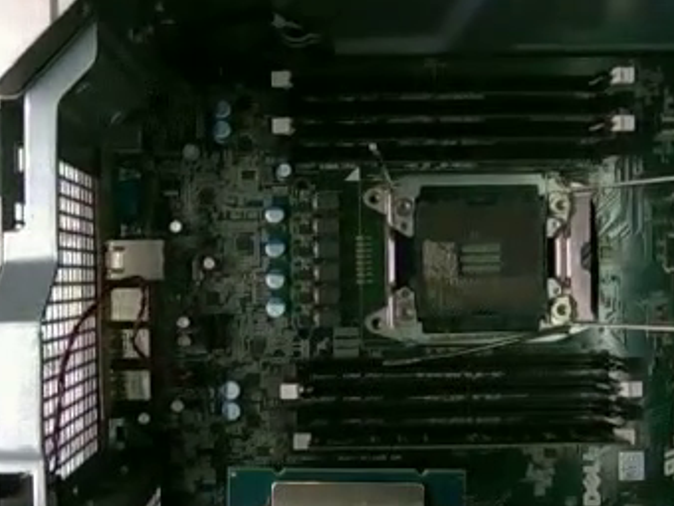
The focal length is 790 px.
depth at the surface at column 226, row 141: 13.9 in.
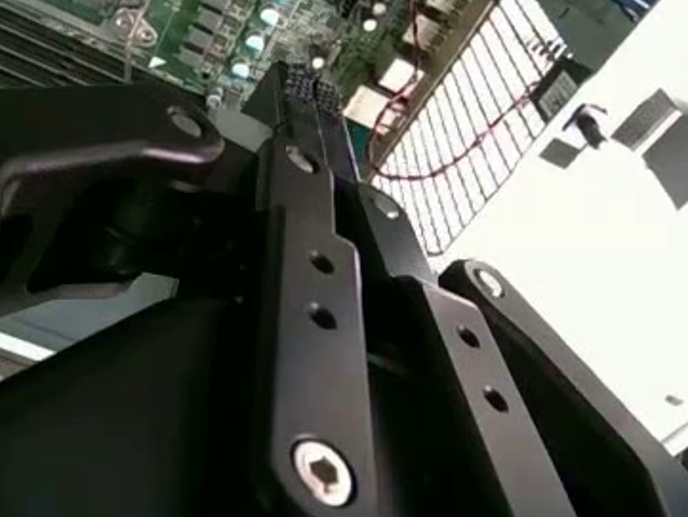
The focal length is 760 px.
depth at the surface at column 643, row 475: 4.2 in.
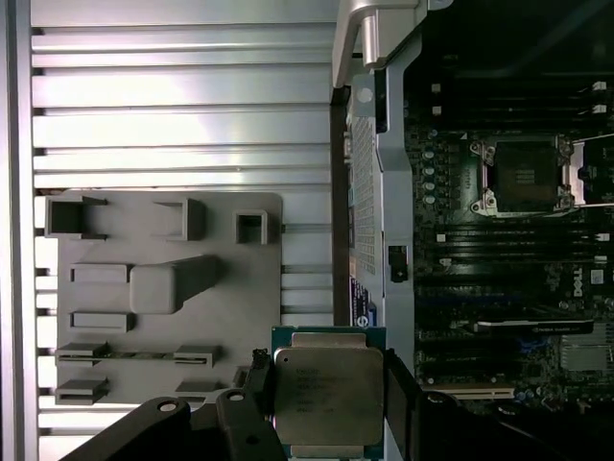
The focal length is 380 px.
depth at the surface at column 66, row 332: 14.5 in.
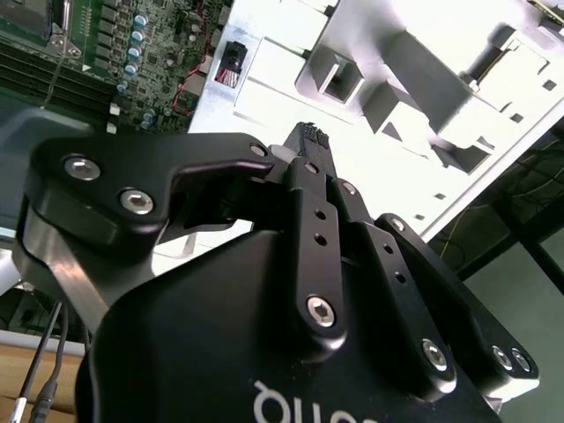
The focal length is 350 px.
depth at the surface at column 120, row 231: 2.7 in.
